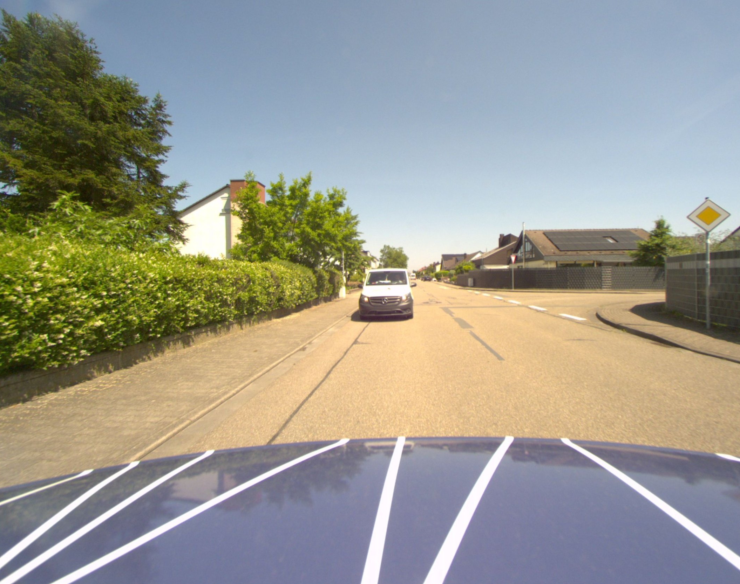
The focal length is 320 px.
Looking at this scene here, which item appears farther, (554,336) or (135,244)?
(554,336)

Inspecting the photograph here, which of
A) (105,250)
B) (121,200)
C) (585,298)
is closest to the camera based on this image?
(105,250)

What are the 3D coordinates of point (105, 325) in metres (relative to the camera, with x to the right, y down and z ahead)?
(-3.83, 0.48, 5.16)

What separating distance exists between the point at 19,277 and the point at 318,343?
5.37 metres

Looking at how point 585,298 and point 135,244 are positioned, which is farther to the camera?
point 585,298

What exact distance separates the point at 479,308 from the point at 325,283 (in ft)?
26.0

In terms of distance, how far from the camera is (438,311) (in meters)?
14.4

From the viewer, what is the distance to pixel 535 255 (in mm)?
33615

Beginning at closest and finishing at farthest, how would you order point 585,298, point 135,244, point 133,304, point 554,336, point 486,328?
point 133,304
point 135,244
point 554,336
point 486,328
point 585,298

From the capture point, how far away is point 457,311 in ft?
46.7

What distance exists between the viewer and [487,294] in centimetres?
2392

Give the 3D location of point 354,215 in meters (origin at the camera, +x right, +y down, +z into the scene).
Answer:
(-1.46, -8.33, 34.79)

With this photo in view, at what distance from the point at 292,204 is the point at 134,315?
12.4 m

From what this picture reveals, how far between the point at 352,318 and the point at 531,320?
6.84 m

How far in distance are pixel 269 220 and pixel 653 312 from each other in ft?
52.8

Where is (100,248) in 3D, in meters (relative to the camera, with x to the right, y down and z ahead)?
(-4.63, -0.77, 6.06)

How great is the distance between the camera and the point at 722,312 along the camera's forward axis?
6.98 m

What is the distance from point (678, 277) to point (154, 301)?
1366 cm

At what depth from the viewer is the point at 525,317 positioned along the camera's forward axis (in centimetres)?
1171

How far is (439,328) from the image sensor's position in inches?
391

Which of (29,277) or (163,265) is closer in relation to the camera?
(29,277)

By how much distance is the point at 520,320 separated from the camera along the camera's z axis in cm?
1100

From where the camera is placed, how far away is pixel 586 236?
34.2 metres
